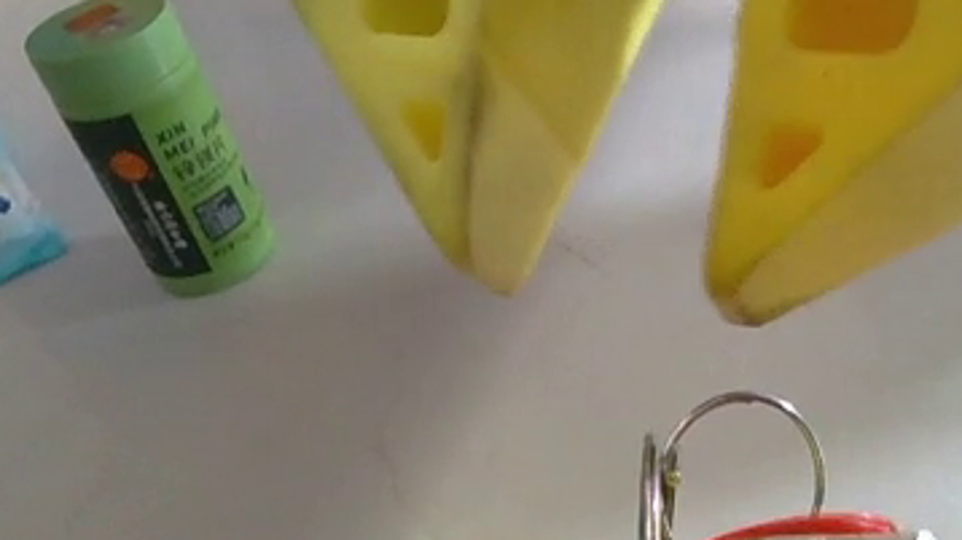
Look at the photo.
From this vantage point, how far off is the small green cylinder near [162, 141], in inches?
14.5
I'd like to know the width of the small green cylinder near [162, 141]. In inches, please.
1.9
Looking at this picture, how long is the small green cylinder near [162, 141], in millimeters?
115
